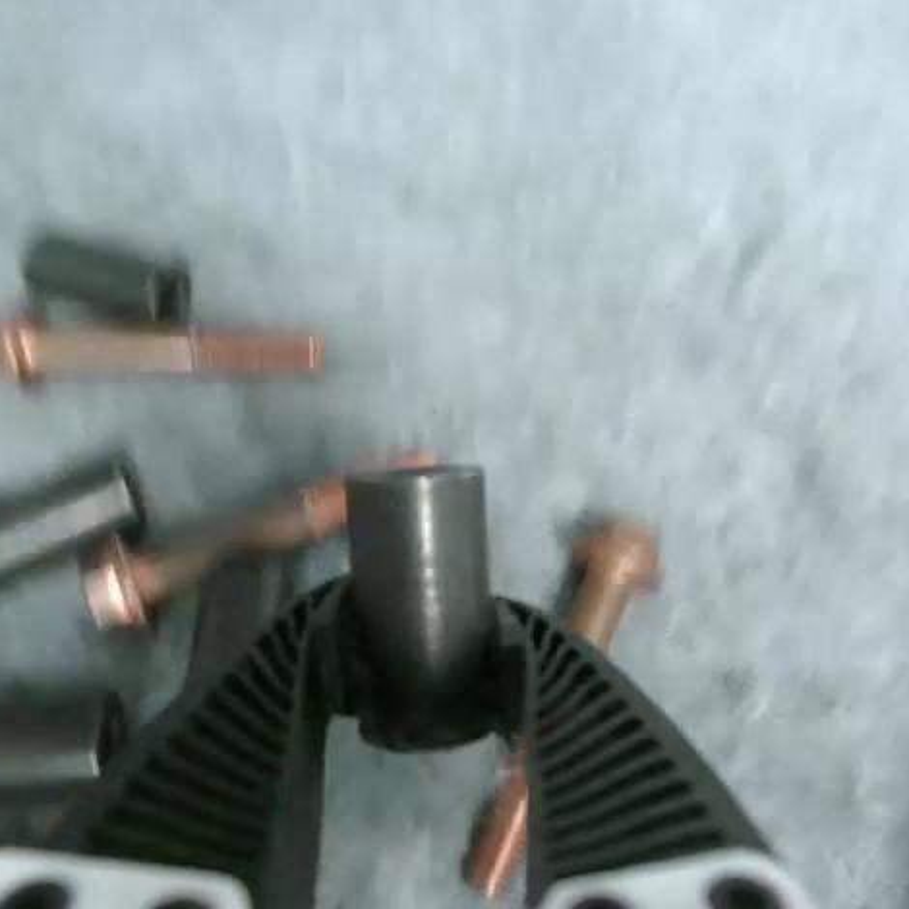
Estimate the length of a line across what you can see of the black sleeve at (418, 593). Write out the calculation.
Actual size ~ 3.7 cm
Endpoints: (410, 472), (429, 748)
Size in the image = sqrt((429 - 410)**2 + (748 - 472)**2) = 277 px
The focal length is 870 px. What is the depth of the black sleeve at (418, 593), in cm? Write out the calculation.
Depth = focal length * actual size / size in the image = 870 * 3.7 / 277 = 11.6 cm
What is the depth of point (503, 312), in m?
0.212
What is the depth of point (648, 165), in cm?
23.7
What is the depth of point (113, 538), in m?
0.170
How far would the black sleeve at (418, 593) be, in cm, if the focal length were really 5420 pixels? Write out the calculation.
Depth = focal length * actual size / size in the image = 5420 * 3.7 / 277 = 72.4 cm
